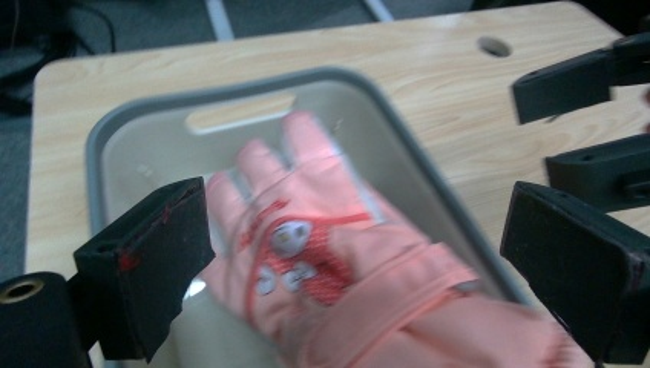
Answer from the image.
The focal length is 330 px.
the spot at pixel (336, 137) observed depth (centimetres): 30
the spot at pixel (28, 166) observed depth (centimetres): 94
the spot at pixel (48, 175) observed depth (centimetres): 27
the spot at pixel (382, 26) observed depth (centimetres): 46
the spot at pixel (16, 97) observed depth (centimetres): 104
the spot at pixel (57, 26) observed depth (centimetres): 120
